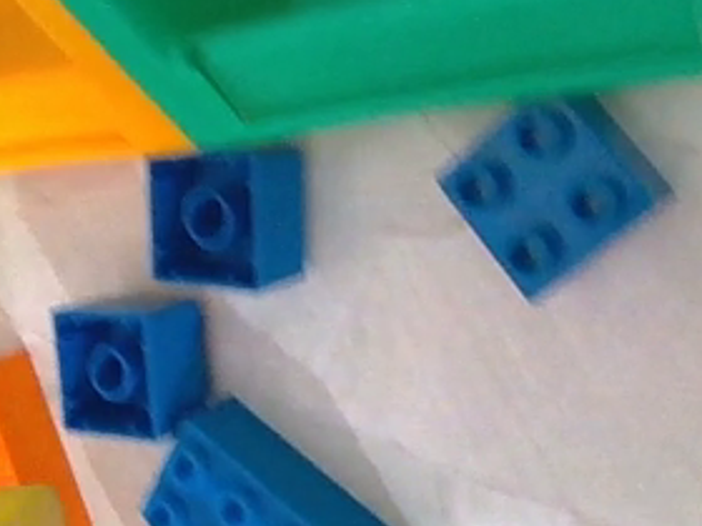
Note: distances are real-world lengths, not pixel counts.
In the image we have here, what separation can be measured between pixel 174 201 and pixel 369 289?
5.0 centimetres

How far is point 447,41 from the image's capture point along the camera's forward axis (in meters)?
0.168

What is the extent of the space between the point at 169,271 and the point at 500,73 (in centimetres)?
9.9

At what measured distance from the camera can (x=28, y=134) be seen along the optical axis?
226 millimetres

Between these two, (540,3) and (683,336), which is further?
(683,336)

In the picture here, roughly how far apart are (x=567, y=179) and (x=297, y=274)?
0.244 feet

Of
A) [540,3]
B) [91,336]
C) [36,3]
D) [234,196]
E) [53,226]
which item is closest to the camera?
[540,3]

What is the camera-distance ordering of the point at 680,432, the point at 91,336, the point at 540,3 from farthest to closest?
the point at 91,336
the point at 680,432
the point at 540,3

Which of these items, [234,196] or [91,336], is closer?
[234,196]

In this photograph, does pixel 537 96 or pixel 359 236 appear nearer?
pixel 537 96

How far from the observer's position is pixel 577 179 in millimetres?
181

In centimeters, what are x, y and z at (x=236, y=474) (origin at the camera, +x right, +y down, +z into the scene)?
(-2.7, 4.9, 23.6)

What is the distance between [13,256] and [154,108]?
0.111 m

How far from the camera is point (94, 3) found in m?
0.172

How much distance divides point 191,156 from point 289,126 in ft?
0.134

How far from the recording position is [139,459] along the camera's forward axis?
27.8 cm

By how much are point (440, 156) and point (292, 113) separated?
4.1 centimetres

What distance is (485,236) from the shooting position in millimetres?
194

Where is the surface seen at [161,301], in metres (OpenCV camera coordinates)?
(-0.048, 0.009, 0.253)

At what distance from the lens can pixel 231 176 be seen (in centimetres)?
22.4

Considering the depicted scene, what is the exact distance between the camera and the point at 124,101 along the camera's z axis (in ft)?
0.658

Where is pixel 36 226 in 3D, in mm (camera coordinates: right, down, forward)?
(-90, -11, 283)

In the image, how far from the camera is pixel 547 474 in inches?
8.60
